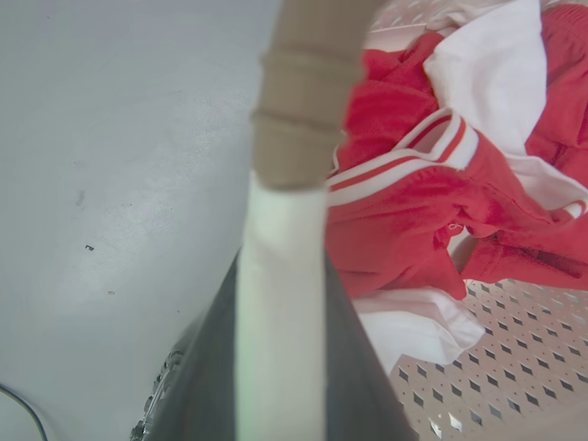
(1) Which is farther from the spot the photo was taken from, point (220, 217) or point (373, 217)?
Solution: point (220, 217)
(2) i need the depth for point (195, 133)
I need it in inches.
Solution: 14.8
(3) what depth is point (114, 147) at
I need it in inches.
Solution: 14.7
